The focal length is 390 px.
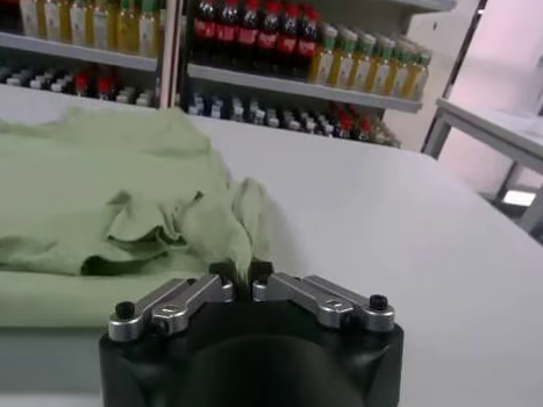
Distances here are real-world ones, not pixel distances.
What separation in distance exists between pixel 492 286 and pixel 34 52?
1718 mm

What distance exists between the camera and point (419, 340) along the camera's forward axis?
0.261 m

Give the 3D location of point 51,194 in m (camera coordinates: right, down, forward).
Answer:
(-0.184, -0.007, 0.313)

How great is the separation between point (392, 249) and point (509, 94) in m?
2.284

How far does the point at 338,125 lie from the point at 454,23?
1.766 feet

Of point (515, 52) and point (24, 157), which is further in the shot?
point (515, 52)

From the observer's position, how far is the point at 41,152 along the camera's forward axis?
1.219 ft

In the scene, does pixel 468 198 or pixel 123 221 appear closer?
pixel 123 221

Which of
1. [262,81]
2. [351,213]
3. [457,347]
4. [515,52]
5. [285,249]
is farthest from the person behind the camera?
[515,52]

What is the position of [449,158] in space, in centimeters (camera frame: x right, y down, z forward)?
(105.0, -26.4, 233.1)

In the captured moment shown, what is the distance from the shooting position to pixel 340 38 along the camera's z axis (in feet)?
4.495

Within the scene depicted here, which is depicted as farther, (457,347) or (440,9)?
(440,9)

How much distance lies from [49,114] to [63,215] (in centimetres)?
25.2

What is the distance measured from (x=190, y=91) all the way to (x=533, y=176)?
7.107 ft

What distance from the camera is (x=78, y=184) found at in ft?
1.105

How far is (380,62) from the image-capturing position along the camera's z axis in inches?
55.46

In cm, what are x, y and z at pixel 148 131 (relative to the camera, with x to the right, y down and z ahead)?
(-15.0, -8.7, 46.3)

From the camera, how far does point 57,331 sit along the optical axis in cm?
20.5

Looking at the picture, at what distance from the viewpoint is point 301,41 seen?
1.352 m

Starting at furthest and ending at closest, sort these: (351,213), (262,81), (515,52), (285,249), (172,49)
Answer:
1. (515,52)
2. (262,81)
3. (172,49)
4. (351,213)
5. (285,249)

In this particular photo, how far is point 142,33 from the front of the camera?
1261 mm

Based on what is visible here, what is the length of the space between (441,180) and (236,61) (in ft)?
3.292

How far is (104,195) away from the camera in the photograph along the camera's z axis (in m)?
0.325
